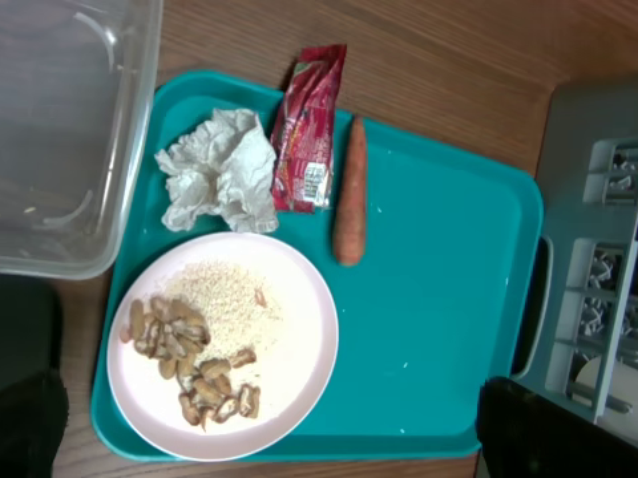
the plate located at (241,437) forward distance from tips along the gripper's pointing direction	18.2 centimeters.
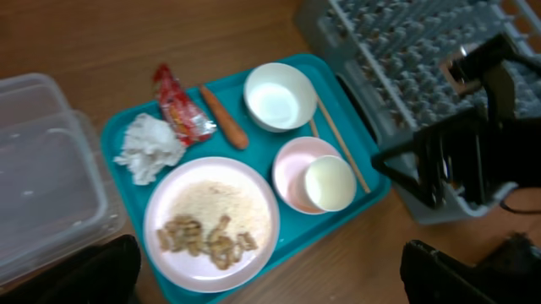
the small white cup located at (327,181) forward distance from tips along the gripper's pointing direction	25.8 centimeters.
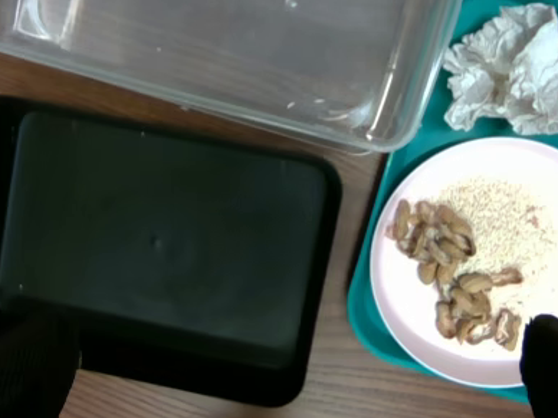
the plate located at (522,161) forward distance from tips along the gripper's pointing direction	24.0 centimeters.
